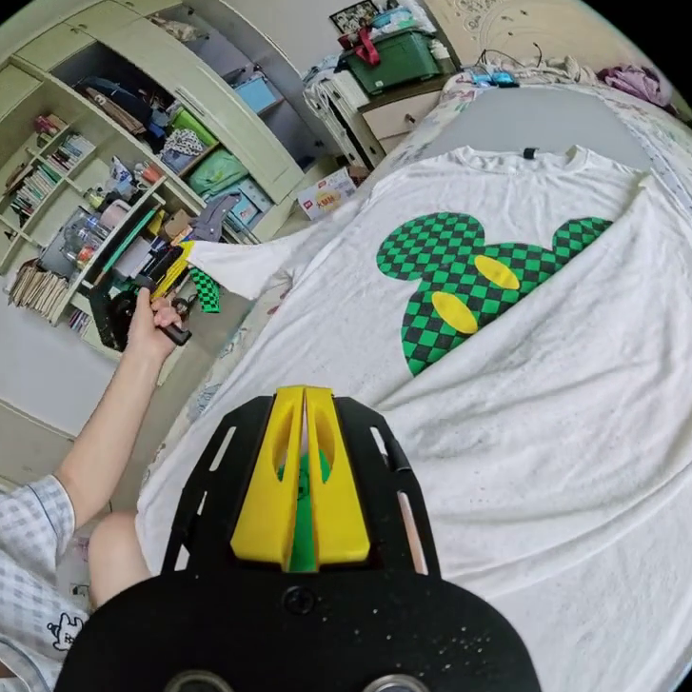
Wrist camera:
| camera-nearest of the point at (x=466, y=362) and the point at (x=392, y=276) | point at (x=466, y=362) |
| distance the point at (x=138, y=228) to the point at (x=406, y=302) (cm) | 224 |
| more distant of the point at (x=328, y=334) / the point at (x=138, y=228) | point at (x=138, y=228) |
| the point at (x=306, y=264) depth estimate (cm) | 46 |
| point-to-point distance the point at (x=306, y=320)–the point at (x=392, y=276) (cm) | 12 |
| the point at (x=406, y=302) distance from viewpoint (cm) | 29 |
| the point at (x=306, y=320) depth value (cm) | 35 |
